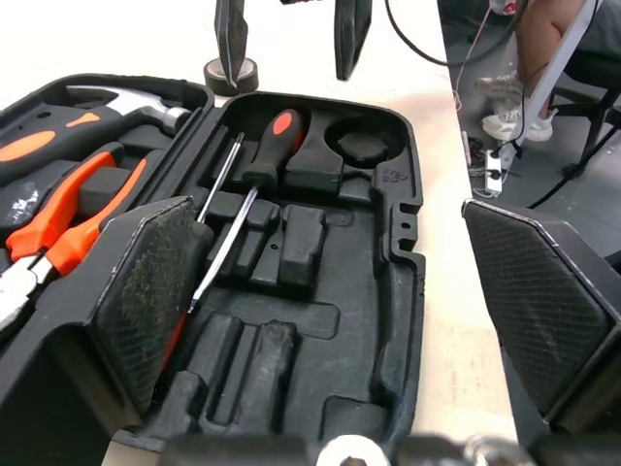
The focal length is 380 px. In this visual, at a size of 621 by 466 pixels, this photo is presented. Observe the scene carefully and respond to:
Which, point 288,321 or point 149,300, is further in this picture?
point 288,321

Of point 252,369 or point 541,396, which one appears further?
point 252,369

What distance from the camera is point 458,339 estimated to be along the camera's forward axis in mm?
221

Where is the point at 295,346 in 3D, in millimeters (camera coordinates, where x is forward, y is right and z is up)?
(183, -7, -53)

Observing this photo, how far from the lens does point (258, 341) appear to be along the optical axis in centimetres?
17.7

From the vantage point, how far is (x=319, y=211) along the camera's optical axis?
220 mm

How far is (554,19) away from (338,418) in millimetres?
1479

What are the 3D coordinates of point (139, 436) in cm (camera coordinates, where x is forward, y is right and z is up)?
(14.1, -6.3, -7.4)

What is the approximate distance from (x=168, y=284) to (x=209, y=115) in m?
0.22

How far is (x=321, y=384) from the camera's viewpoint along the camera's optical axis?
17.4 cm

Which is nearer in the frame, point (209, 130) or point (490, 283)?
point (490, 283)

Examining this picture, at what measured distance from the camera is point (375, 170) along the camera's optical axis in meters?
0.24

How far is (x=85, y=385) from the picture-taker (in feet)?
0.19

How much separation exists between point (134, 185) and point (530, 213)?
0.667 feet

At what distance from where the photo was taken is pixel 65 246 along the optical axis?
0.19 meters

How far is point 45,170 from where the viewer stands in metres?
0.23

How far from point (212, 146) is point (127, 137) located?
64 millimetres

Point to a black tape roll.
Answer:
(250, 80)
